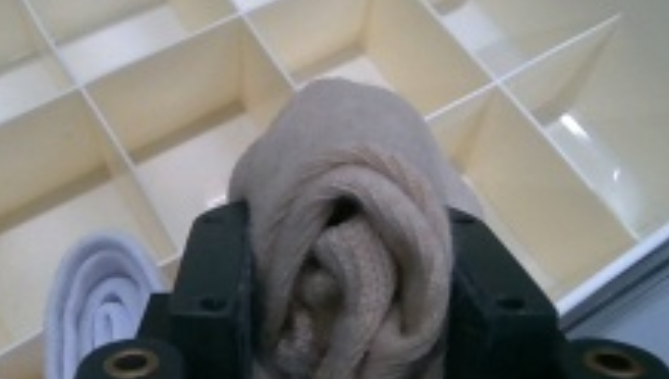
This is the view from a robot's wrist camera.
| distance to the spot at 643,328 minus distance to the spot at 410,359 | 0.155 m |
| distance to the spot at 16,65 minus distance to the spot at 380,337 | 0.161 m |
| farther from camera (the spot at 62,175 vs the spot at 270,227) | The spot at 62,175 |
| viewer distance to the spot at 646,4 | 0.231 m |
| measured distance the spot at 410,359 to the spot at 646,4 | 0.190 m |
